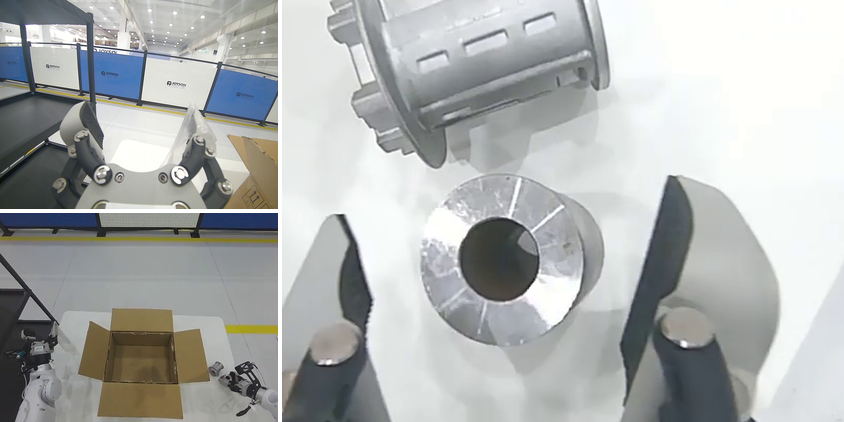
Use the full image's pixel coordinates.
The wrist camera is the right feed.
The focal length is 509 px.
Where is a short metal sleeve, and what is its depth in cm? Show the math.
Location: (449, 292)
Edge pixels: (427, 222), (580, 299)
Span in pixels = sqrt((580 - 427)**2 + (299 - 222)**2) = 171 px
Physical span ~ 4.0 cm
Depth = focal length * physical span / span in pixels = 509 * 4.0 / 171 = 11.9 cm
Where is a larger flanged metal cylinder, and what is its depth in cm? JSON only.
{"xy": [472, 46], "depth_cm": 12.6}
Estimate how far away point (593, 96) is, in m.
0.167
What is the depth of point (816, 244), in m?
0.150
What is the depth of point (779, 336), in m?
0.153
